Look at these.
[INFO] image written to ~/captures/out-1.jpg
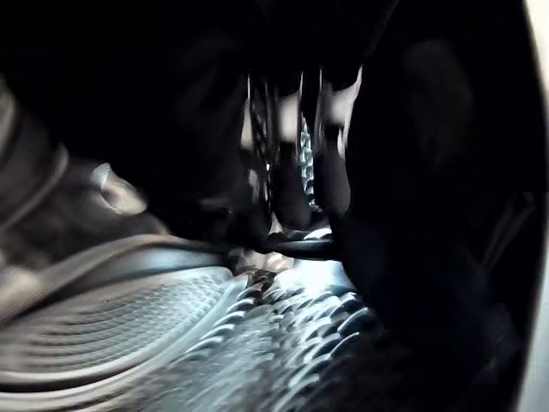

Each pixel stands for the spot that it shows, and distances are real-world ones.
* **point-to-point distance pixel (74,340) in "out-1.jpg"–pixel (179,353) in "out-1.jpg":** 3.3 centimeters
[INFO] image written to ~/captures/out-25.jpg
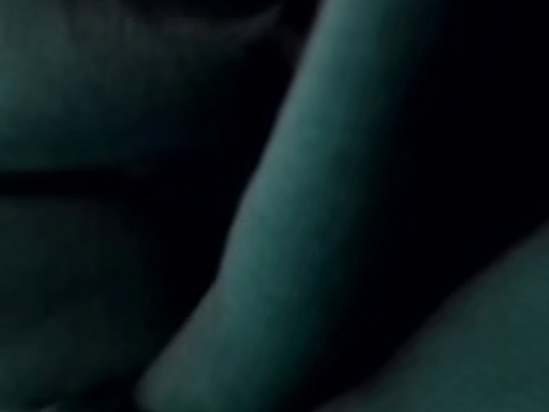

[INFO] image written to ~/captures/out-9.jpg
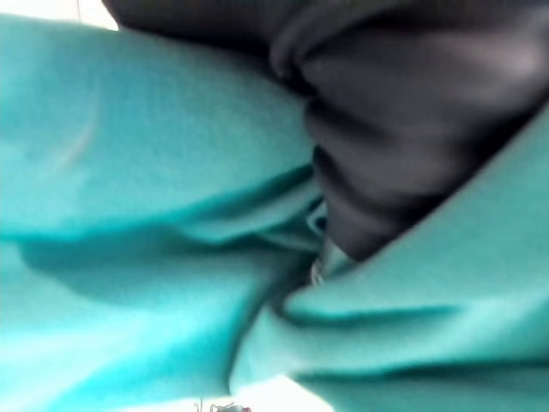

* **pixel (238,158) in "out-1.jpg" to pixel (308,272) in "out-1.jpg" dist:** 4.3 centimeters
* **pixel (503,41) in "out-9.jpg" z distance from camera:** 5.1 centimeters
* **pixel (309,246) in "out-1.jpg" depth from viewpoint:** 8.8 centimeters
